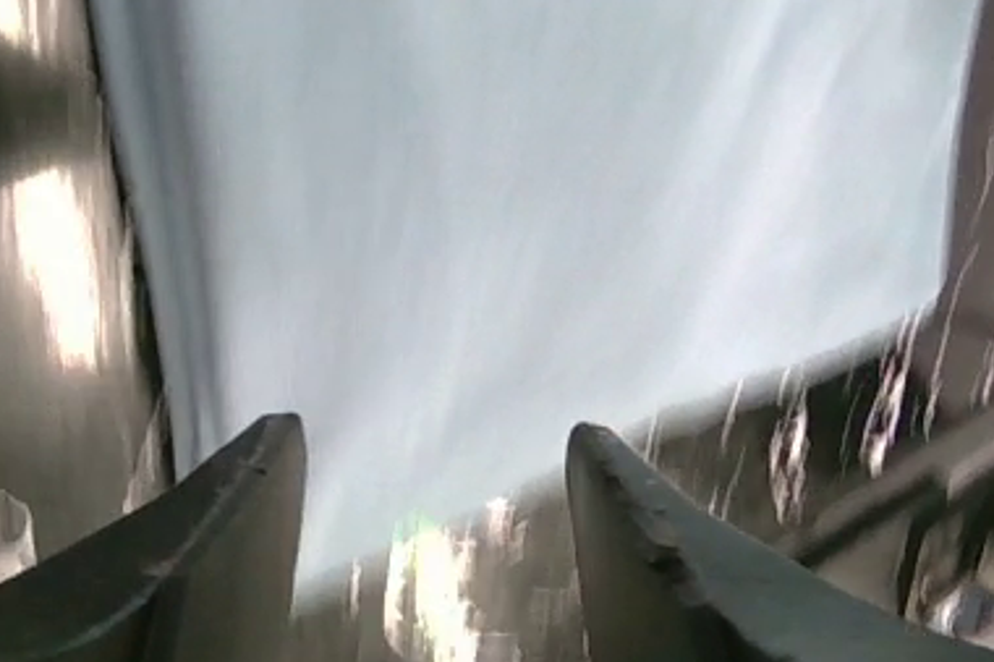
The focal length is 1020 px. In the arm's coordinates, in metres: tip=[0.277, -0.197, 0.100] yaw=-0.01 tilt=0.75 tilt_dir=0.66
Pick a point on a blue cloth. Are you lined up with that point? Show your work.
Blue cloth: pixel (540, 1)
Going straight down, the gripper lands at: (192, 256)
Offset right in the image ≈ 0.077 m
Offset up in the image ≈ 0.049 m
Image right, in the arm's axes = (cos(yaw), sin(yaw)) = (cos(-0.01), sin(-0.01)) = (1.000, -0.010)
Image up, in the arm's axes = (-sin(yaw), cos(yaw)) = (0.010, 1.000)
Move = offset right × image right + offset up × image up = 0.077 × (1.000, -0.010) + 0.049 × (0.010, 1.000) = (0.077, 0.048) m
Goal = tip + move = (0.277, -0.197) + (0.077, 0.048) = (0.354, -0.149) m
Distance to move = √(0.077² + 0.048²) = 0.091 m
Lined up (within 0.02 m)? 0.091 ≥ 0.02, so no
